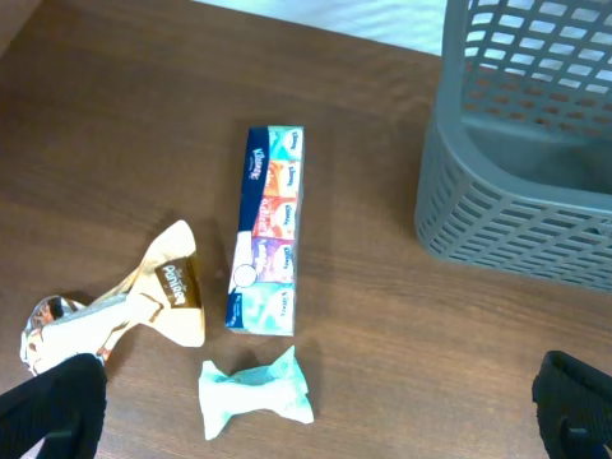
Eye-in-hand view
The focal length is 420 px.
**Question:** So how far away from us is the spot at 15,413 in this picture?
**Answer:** 7.1 centimetres.

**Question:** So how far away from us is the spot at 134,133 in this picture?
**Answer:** 61.7 centimetres.

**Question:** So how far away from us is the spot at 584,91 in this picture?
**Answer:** 50.9 centimetres.

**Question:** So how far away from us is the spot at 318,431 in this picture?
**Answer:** 46.7 centimetres.

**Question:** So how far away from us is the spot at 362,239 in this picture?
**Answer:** 55.4 centimetres.

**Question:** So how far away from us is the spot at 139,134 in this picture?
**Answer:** 61.6 centimetres.

